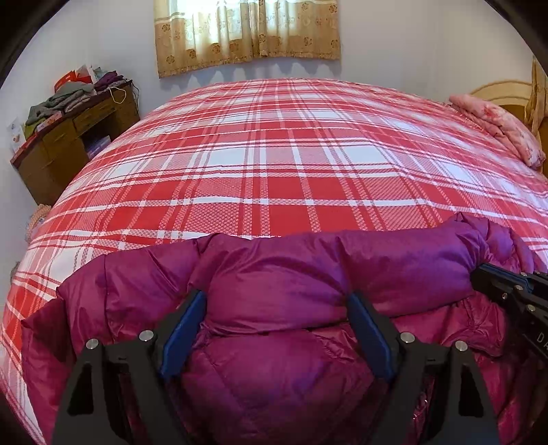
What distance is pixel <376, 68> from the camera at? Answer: 121.3 centimeters
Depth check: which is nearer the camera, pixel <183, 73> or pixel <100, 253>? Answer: Pixel <100, 253>
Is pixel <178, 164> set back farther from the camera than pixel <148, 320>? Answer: Yes
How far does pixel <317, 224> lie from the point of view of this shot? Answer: 14.9 centimeters
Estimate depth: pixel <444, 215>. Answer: 15.0 centimeters
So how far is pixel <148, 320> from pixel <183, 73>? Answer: 199.8 centimeters
